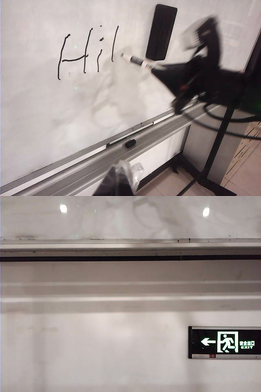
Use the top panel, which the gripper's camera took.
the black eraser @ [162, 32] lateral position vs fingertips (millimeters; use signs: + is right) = 71
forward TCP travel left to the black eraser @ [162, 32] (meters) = 0.39
